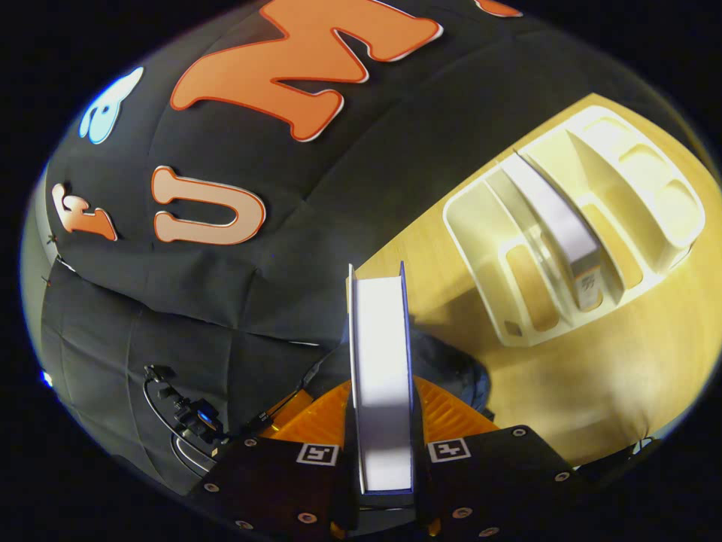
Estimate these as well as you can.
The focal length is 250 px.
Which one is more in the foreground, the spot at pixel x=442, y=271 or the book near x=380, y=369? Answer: The book near x=380, y=369
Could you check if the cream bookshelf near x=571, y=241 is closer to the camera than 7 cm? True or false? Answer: False
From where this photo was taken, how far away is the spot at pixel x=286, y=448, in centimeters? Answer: 6.3 cm
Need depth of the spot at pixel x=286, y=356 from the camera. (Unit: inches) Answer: 34.3 in
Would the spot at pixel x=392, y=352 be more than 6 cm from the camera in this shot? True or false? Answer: True
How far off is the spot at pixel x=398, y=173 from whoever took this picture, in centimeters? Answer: 49.7 cm
